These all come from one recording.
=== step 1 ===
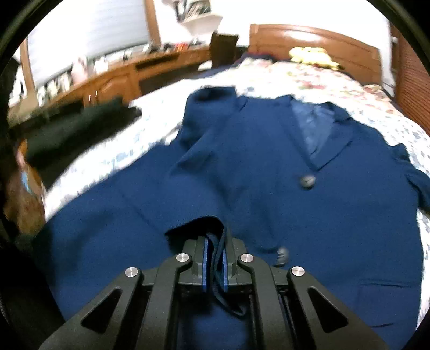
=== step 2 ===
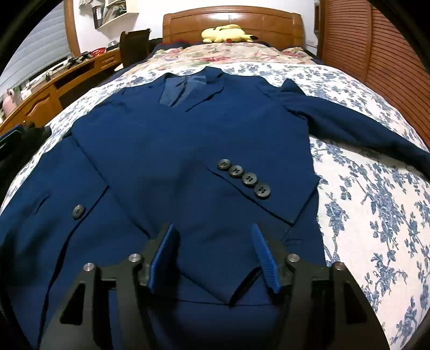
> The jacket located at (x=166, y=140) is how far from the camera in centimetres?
18
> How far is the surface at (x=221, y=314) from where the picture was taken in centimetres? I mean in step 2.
9
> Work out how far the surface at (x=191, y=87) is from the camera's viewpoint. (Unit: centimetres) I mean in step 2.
29
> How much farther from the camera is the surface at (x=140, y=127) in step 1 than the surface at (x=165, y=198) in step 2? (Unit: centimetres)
18
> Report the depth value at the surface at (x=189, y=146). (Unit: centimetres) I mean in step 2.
17
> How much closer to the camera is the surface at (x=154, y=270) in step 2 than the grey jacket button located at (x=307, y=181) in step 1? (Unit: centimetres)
10
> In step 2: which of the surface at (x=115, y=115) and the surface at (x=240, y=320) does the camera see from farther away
surface at (x=115, y=115)
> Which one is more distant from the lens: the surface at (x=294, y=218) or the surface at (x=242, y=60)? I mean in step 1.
surface at (x=242, y=60)
